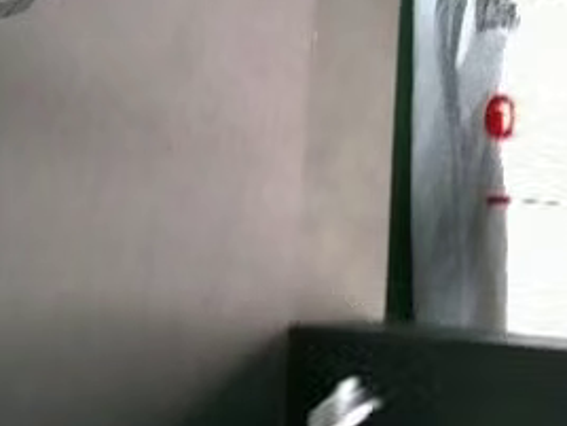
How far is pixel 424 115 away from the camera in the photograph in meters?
0.354

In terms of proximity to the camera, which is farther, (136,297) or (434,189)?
(434,189)

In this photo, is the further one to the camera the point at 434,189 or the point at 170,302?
the point at 434,189

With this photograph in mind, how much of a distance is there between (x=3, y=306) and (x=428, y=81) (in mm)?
182

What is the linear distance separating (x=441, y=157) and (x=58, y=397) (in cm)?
17.1

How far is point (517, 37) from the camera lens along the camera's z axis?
339 mm

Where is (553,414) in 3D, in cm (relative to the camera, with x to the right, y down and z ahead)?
(6.2, 4.7, 21.0)

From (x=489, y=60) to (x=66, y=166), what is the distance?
169 millimetres

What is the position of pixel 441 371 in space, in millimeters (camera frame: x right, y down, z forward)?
(41, 41, 238)

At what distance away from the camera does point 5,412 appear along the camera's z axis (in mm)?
231

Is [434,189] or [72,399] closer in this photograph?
[72,399]

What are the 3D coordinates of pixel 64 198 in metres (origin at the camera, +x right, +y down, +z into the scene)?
(-0.050, -0.004, 0.238)

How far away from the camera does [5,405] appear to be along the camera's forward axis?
23.1 cm

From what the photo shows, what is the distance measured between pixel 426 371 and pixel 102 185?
94mm

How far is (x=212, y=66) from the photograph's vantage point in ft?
0.875

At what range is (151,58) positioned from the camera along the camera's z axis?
0.252 meters

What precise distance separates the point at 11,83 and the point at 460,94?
0.574 feet

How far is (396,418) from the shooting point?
9.77 inches

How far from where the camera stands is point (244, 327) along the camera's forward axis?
0.275 meters

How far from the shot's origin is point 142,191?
0.829 ft

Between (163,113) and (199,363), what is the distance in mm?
68
